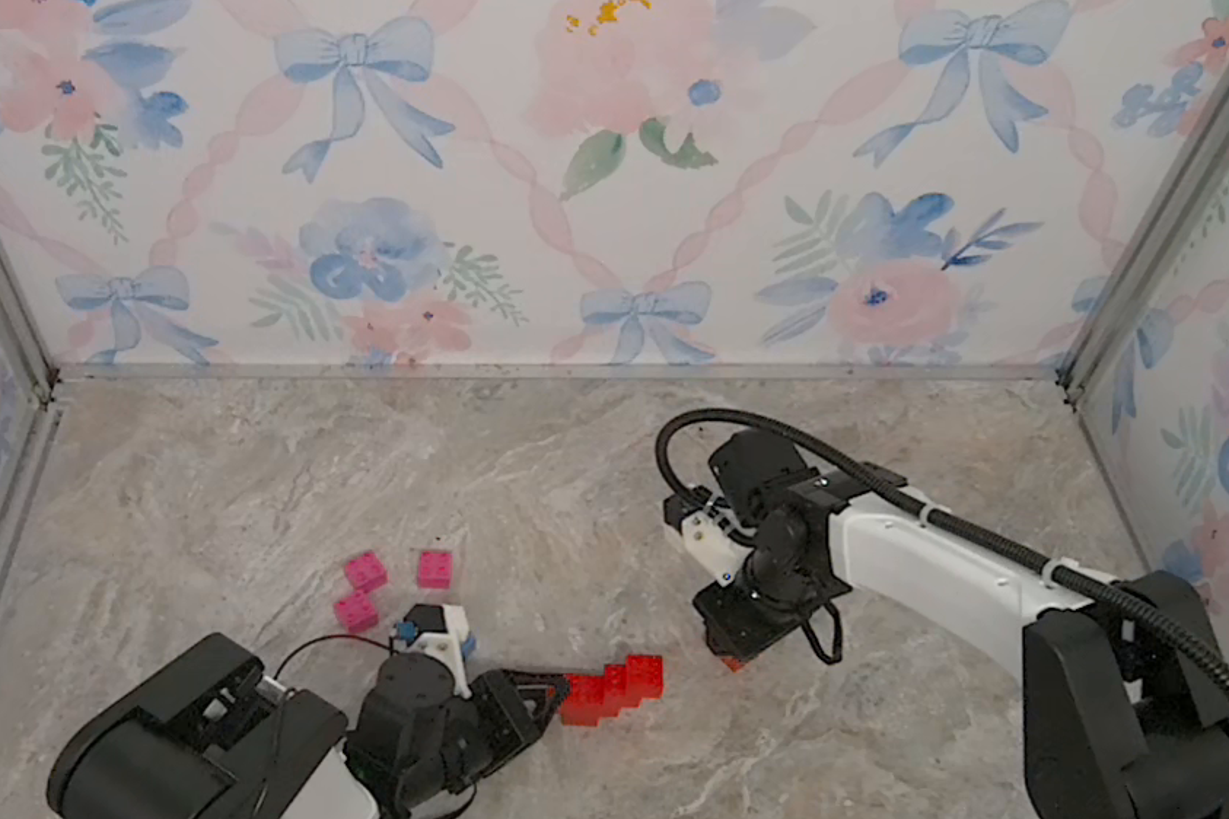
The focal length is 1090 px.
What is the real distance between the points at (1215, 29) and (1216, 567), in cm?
49.0
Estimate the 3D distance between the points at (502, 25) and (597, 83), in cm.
10.5
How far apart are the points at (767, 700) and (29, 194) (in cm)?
86.2
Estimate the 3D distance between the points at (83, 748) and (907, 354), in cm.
103.4
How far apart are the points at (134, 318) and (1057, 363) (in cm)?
105.4
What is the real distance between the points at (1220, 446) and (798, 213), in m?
0.459
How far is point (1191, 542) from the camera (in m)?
1.081
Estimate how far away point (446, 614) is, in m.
0.919
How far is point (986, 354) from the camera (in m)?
1.259
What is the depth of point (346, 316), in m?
1.207
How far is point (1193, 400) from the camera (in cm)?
107.7
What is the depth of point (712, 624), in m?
0.878
